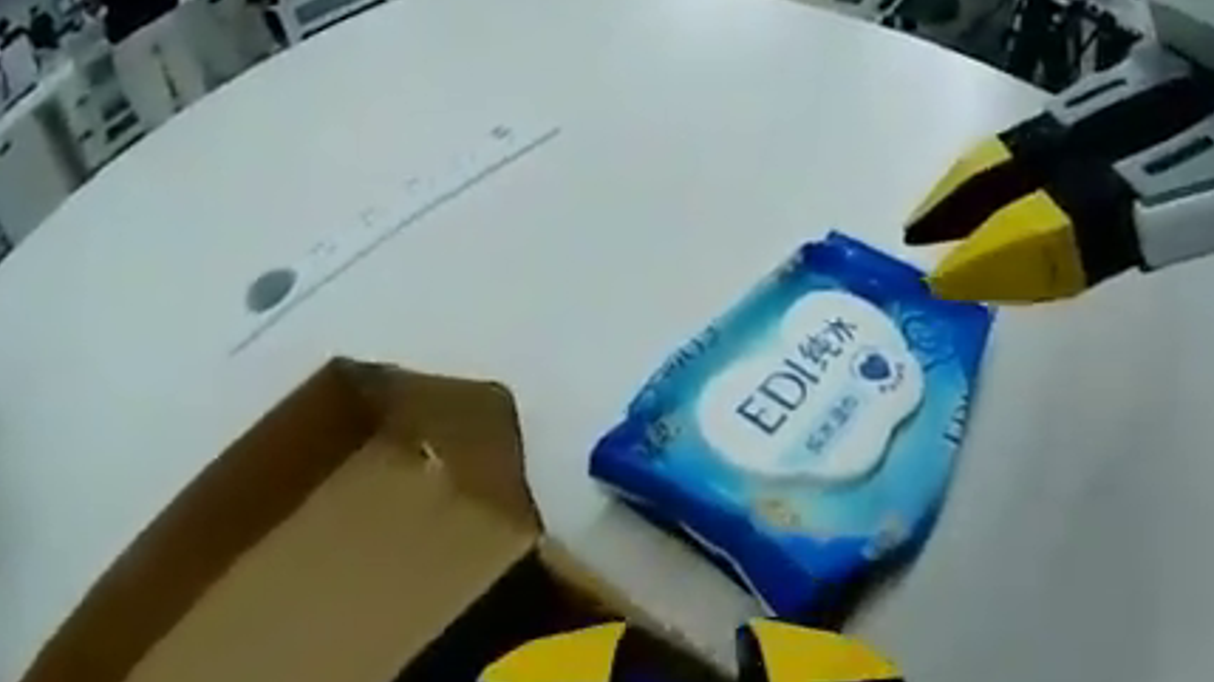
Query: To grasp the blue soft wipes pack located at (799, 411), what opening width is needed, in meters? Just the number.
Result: 0.119
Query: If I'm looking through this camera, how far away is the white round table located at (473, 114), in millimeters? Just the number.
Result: 458
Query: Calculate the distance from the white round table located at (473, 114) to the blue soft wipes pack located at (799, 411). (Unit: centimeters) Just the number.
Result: 39.5
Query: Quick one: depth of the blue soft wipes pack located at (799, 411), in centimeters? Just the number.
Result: 23.3
